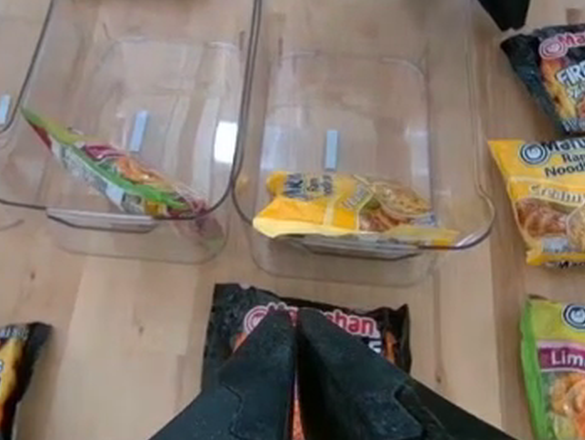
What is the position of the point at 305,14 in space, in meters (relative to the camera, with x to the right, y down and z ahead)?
(0.012, -0.206, 0.555)

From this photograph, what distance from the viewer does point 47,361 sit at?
39.5 centimetres

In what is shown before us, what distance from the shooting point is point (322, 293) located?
17.10 inches

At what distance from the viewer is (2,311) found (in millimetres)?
408

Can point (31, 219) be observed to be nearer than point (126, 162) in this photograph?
No

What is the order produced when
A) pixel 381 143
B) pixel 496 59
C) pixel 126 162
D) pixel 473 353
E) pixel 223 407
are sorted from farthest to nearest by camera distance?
1. pixel 496 59
2. pixel 381 143
3. pixel 473 353
4. pixel 126 162
5. pixel 223 407

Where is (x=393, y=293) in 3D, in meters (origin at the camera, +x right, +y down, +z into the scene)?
(0.079, 0.058, 0.438)

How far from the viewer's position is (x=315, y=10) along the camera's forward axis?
1.829ft

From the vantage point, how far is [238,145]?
0.477 m

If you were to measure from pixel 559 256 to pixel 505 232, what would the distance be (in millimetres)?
47

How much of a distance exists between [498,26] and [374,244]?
0.307 meters

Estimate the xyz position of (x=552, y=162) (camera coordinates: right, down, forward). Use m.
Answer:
(0.211, -0.047, 0.460)

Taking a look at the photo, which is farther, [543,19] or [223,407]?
[543,19]

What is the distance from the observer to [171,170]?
471 mm

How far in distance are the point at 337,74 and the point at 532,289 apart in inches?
10.09

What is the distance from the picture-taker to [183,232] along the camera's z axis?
42.1cm

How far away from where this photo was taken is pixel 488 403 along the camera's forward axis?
1.326ft

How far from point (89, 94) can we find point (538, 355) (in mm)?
437

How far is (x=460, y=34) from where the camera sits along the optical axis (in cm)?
55.4

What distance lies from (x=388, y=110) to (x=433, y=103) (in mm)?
43

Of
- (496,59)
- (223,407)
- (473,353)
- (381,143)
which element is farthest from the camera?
(496,59)

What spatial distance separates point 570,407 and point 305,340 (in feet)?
1.186

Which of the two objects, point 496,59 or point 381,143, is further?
point 496,59
